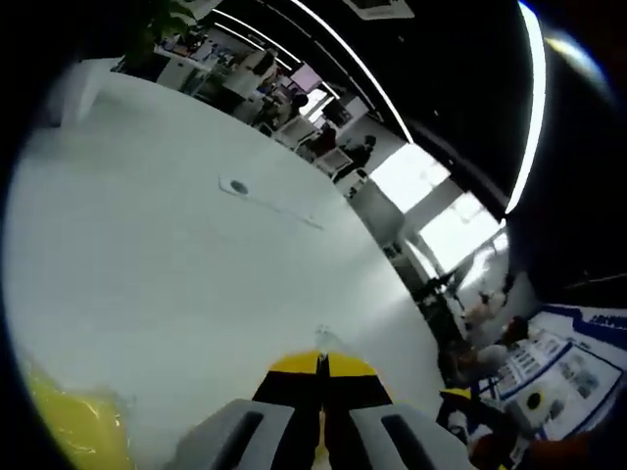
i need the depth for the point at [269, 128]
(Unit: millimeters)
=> 2028mm
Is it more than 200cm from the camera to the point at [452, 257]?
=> Yes
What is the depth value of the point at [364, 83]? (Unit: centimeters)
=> 373.0cm
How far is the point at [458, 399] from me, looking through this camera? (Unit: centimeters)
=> 18.1cm
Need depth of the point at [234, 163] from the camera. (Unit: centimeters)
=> 42.1cm
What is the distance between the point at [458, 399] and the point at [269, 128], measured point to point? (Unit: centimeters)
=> 262.0cm
